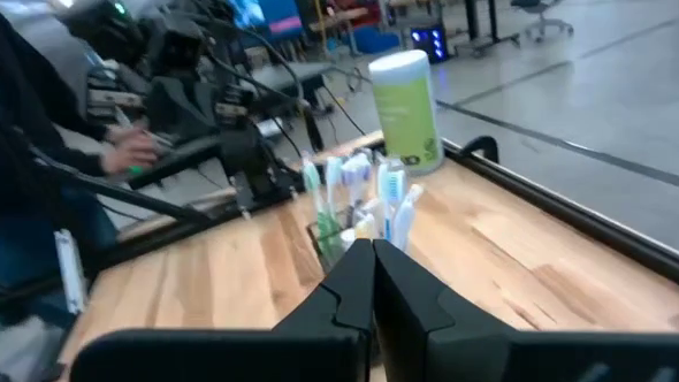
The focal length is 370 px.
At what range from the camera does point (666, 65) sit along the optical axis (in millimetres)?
3067

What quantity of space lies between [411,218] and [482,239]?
25.3 cm

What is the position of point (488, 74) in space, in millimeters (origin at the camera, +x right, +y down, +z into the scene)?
(1605, -1258, 4019)

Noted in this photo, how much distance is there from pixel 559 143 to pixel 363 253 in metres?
2.796

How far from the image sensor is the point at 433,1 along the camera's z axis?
4.718m

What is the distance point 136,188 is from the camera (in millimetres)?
1048

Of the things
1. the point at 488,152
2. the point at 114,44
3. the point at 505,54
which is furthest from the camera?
the point at 505,54

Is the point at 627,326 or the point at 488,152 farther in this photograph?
the point at 488,152

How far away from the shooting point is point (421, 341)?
0.062 m

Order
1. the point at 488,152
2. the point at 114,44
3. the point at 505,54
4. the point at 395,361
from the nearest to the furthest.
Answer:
the point at 395,361
the point at 114,44
the point at 488,152
the point at 505,54

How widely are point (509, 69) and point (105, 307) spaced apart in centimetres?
429.0

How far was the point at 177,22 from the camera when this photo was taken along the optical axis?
0.393 meters

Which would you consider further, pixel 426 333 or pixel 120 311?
pixel 120 311

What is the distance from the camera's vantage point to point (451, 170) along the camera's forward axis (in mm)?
700

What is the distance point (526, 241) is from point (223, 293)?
0.436 metres

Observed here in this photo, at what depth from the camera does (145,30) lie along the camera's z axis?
16.50 inches

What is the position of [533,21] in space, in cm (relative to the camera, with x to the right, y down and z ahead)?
(250.1, -219.0, 480.0)

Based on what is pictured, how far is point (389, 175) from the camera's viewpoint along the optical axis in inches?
13.40

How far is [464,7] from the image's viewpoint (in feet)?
15.903

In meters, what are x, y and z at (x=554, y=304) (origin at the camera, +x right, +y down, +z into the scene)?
(0.228, 0.120, 0.396)

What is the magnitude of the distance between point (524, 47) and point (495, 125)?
2266mm

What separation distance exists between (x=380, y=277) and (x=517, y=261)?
43.9cm

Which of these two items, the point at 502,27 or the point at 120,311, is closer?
the point at 120,311
